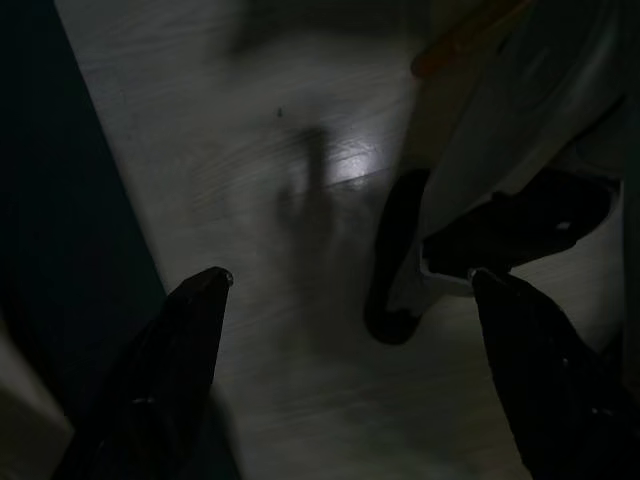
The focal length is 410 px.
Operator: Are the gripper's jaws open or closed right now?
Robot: Open
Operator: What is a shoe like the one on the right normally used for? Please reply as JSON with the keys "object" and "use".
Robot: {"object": "shoe", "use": "covering and protecting a foot while walking"}
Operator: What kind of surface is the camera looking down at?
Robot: A dimly lit, wood-look floor
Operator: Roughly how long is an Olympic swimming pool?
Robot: 50 metres
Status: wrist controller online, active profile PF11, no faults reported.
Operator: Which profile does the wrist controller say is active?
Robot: The active profile is PF11.
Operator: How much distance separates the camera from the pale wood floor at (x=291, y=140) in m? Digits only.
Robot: 0.524
